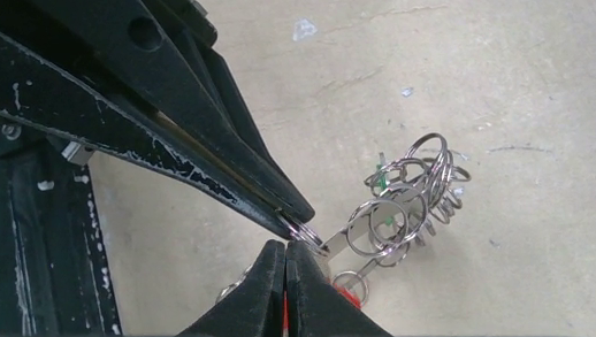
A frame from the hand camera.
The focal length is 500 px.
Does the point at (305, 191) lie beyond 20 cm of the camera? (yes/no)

yes

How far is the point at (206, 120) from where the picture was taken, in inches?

approx. 5.9 in

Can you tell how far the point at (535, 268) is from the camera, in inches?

approx. 10.8 in

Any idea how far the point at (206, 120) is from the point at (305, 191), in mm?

approx. 172 mm

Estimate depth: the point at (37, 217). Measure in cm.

approx. 35.1 cm

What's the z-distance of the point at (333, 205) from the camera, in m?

approx. 0.310 m

